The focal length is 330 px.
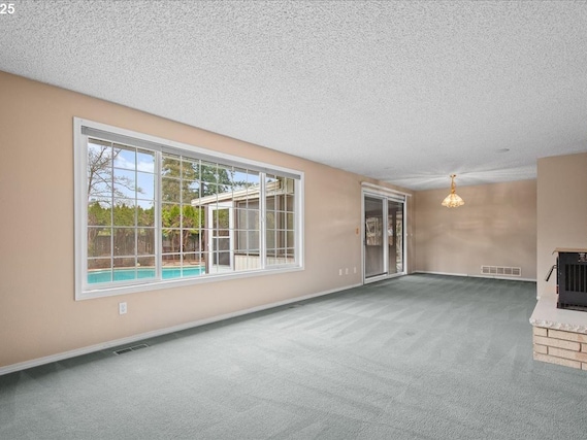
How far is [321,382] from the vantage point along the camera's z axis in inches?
101

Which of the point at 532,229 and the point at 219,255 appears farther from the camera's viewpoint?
the point at 532,229

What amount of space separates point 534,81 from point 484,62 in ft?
2.40

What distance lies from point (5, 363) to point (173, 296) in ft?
5.04

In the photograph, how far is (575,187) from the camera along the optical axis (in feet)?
17.4

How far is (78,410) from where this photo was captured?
2196 millimetres

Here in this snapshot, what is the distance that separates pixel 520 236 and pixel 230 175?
7.45 meters

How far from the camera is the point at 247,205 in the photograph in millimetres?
5020

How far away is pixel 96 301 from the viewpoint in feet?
10.7

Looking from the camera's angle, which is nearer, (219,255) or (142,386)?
(142,386)

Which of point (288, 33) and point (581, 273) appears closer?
point (288, 33)

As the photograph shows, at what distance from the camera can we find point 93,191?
133 inches

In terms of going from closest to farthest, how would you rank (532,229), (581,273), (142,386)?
(142,386), (581,273), (532,229)

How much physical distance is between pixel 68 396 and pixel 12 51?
2582 mm

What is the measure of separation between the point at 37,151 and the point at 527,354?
4.93 metres

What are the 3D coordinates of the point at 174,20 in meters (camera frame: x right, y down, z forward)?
(-0.76, -1.28, 2.09)

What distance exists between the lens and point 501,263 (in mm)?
8314

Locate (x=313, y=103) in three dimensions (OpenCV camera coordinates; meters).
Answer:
(0.21, -1.22, 3.42)

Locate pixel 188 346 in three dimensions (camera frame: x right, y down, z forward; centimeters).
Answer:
(-108, 131, 337)

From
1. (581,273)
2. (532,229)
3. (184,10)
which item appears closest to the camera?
(184,10)

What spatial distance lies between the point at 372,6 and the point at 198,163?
2970 mm

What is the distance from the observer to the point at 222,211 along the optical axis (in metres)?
4.68

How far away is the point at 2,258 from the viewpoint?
8.97 ft
